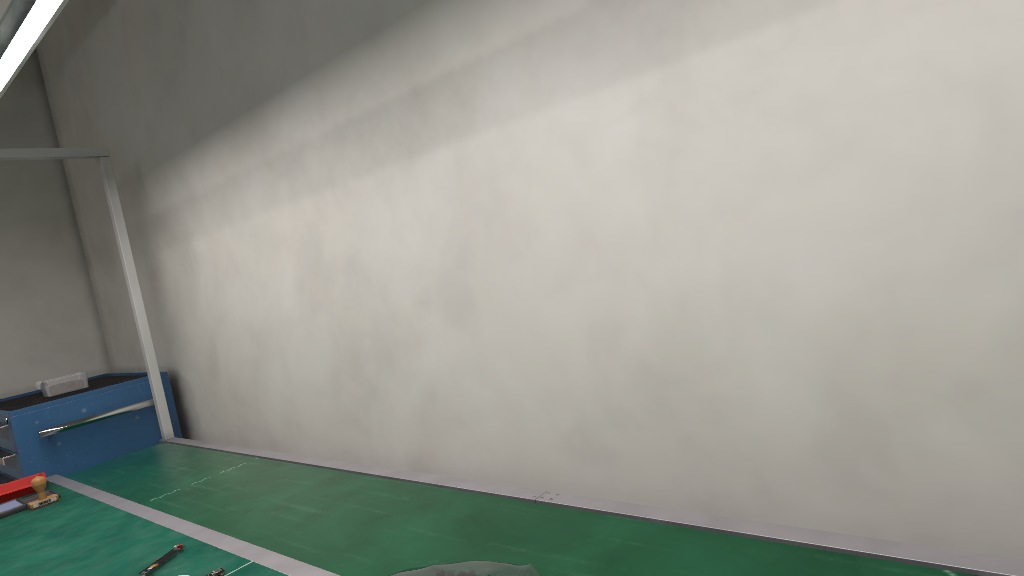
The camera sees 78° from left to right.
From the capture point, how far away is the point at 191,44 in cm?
180.5

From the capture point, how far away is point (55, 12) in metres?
1.04

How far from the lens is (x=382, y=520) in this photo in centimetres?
111.5

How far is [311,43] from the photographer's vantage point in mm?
1444

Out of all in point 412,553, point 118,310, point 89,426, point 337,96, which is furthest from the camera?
point 118,310

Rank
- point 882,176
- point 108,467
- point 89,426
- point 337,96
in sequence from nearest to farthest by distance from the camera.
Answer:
point 882,176, point 337,96, point 108,467, point 89,426

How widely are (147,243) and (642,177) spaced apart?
1978 mm

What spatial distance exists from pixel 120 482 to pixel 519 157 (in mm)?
1453

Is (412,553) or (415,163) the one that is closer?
(412,553)

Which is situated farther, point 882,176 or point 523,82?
point 523,82

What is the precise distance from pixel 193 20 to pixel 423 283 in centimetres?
110.7

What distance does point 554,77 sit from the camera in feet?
3.41

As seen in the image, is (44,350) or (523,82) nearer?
(523,82)

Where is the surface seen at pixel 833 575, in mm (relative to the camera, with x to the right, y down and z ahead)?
(359, 321, 710)

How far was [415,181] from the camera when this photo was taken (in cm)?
129.9

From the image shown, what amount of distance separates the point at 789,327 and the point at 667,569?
1.170 feet

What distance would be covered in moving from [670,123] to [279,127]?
3.477 feet

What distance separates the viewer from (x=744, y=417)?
3.049 ft

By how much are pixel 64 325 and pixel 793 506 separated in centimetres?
286.3

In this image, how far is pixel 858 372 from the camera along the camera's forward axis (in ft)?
2.69

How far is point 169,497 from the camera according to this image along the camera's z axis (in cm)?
150.0

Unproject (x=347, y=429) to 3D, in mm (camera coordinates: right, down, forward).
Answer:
(-421, 362, 1626)

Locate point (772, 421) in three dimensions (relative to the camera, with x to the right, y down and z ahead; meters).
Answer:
(0.370, 0.190, 0.903)
